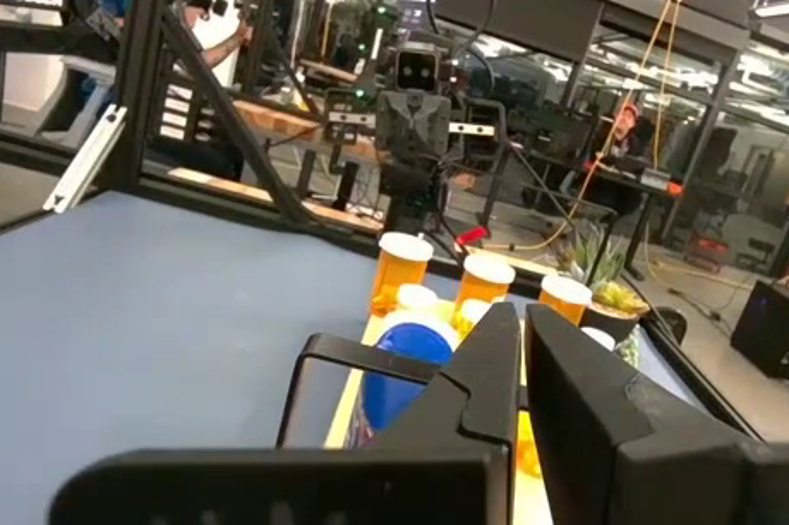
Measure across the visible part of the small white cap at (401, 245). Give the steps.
Physical size ≈ 4.4 cm
Endpoints: (381, 240), (431, 254)
Size in the image = √((431 − 381)² + (254 − 240)²) = 52 px
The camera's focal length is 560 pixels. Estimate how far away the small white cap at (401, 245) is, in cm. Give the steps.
Depth = focal length × physical size ÷ size in the image = 560 × 4.4 ÷ 52 = 47.4 cm
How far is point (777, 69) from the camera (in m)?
4.302
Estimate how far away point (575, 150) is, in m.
4.105
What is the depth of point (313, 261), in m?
0.673
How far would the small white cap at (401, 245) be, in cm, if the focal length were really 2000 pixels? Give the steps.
Depth = focal length × physical size ÷ size in the image = 2000 × 4.4 ÷ 52 = 169.2 cm
